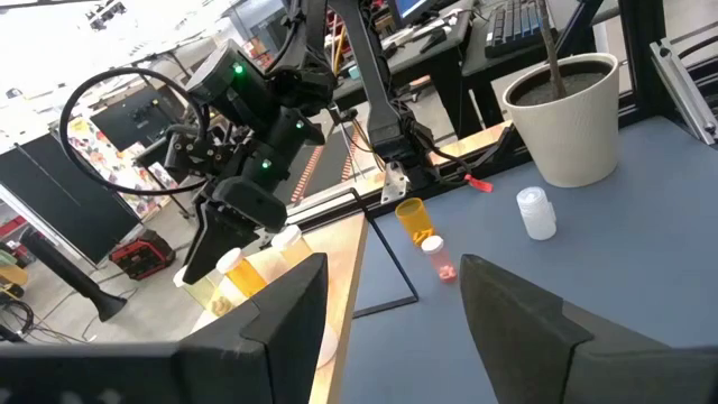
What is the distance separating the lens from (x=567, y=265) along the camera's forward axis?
39.9 centimetres

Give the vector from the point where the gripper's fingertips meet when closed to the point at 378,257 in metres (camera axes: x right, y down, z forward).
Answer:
(0.016, 0.064, 0.474)

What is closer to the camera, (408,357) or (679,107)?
(408,357)

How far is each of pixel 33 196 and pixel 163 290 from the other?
7.404 ft

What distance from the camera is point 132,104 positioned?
3.60 m

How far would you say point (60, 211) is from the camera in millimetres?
4156

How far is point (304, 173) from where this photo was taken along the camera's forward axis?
3657 millimetres

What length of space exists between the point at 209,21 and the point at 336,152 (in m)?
2.55

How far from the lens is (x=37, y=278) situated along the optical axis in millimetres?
4416

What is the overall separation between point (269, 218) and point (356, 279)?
0.309 feet

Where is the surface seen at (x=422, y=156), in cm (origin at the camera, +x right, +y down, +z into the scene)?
(10.3, -8.4, 62.5)

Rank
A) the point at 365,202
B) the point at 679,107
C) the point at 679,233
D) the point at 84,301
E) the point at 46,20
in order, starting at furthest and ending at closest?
1. the point at 46,20
2. the point at 84,301
3. the point at 365,202
4. the point at 679,107
5. the point at 679,233

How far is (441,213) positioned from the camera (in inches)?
23.33

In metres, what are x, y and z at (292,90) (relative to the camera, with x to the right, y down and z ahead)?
(-0.076, -0.125, 0.394)

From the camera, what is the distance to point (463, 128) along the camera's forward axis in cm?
102.6

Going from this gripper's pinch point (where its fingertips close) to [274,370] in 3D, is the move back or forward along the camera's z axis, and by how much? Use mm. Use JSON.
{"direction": "back", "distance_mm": 49}

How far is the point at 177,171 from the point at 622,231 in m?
0.47

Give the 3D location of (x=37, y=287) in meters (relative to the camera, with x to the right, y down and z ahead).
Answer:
(-3.858, 0.980, 4.273)

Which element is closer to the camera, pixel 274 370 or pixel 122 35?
pixel 274 370

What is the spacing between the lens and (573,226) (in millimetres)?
439

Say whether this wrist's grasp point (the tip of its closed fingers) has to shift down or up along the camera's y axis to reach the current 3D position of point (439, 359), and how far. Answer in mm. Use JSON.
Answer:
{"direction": "down", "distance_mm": 145}

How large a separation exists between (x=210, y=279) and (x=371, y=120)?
0.35 meters

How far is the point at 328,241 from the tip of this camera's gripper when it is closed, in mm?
289

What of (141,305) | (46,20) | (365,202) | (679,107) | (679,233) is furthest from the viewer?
(46,20)

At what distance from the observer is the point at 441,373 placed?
371mm

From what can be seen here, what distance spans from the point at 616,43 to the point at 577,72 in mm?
89

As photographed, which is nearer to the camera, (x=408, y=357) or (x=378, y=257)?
(x=408, y=357)
